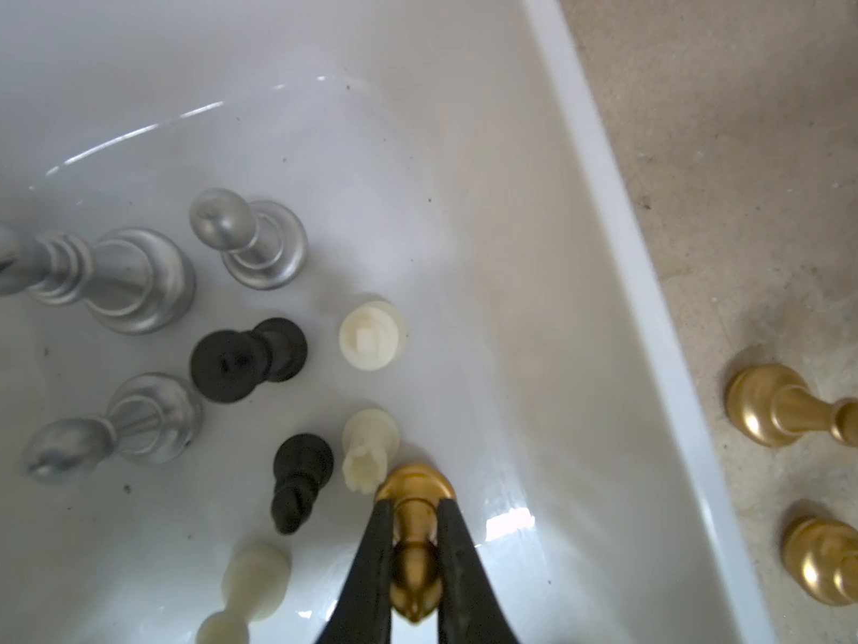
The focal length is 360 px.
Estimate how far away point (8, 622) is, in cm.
11.2
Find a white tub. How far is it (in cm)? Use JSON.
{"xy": [52, 77], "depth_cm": 9.0}
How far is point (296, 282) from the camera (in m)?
0.116
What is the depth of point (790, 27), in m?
0.130
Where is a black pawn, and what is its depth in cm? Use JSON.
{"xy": [302, 463], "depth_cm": 9.9}
